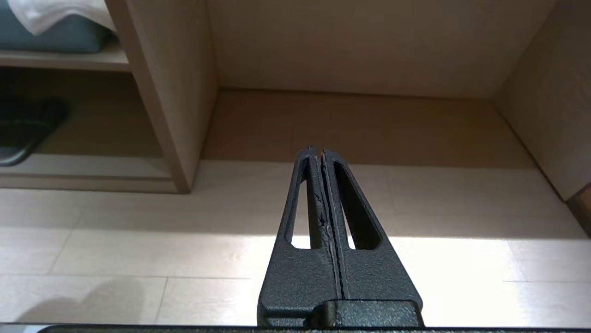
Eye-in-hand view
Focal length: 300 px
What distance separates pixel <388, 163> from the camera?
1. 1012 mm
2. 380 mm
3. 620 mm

1

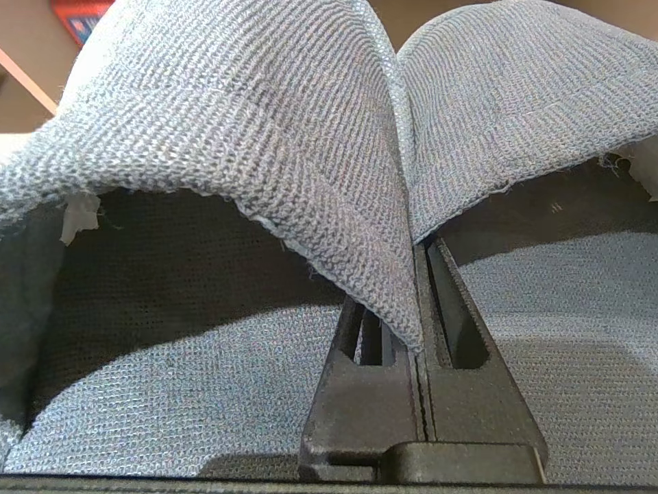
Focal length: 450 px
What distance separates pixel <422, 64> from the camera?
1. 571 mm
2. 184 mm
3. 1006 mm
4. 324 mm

2

